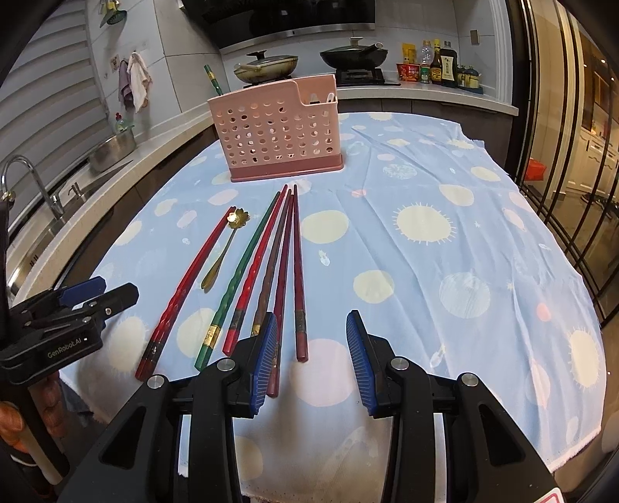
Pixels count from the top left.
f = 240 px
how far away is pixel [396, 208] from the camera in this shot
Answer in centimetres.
25.8 cm or so.

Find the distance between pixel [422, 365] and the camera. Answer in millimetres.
Somewhere near 137 mm.

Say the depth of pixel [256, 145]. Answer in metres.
Somewhere near 0.320 m.

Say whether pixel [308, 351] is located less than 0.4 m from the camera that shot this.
yes

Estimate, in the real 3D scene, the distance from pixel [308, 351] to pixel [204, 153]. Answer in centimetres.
Just about 59.0 cm.

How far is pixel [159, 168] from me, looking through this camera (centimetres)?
Approximately 57.0 cm.

